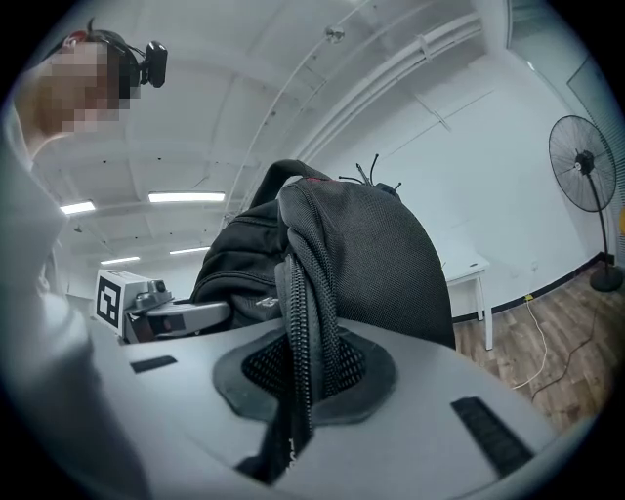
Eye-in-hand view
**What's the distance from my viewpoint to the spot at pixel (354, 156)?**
186.2 cm

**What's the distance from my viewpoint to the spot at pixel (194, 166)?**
210.6 cm

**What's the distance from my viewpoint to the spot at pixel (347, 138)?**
188.9 cm

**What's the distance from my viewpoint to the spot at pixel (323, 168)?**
228.1 cm

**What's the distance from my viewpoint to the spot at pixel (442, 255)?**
129.3 cm

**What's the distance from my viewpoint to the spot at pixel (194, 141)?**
170.5 cm

